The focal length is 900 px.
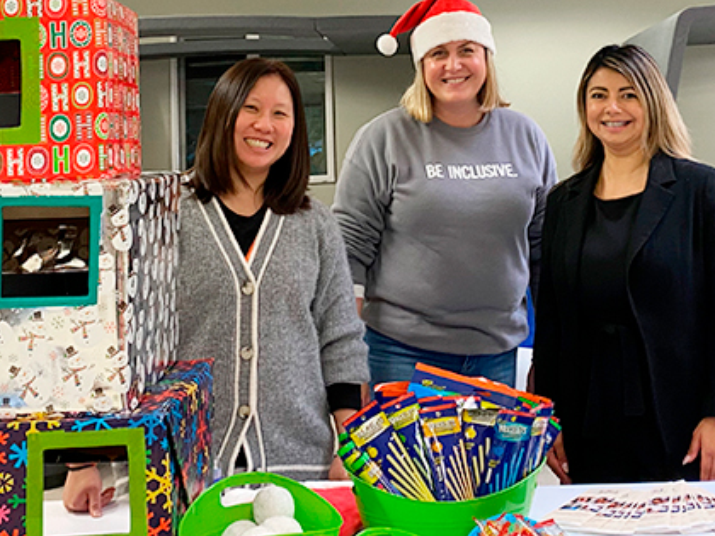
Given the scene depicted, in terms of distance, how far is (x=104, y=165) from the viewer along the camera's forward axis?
1242 millimetres

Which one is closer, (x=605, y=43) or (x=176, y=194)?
(x=176, y=194)

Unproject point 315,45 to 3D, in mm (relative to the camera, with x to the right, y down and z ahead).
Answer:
(-224, -1208, 4931)

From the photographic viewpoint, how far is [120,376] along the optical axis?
1.14m

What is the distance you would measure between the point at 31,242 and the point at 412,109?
1.30 meters

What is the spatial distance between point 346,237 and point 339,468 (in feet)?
2.32

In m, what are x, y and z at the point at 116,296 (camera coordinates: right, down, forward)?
(-0.30, 0.04, 1.16)

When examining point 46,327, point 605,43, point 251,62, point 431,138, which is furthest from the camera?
point 605,43

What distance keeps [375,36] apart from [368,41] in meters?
0.15

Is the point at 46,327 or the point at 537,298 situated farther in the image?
the point at 537,298

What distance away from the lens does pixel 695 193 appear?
1.87m

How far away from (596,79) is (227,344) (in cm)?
98

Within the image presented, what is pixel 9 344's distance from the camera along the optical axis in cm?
115

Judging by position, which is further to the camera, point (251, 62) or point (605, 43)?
point (605, 43)

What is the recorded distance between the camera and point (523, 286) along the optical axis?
92.2 inches

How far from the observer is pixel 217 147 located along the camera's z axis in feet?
5.98

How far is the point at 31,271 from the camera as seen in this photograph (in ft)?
3.81

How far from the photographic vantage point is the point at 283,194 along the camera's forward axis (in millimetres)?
1818

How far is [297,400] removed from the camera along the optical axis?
178 cm

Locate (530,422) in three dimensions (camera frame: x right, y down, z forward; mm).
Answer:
(238, 214, 1237)

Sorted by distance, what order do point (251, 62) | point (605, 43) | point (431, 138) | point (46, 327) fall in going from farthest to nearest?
1. point (605, 43)
2. point (431, 138)
3. point (251, 62)
4. point (46, 327)

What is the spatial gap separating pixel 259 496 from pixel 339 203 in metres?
1.25

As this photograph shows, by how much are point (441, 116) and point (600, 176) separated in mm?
473
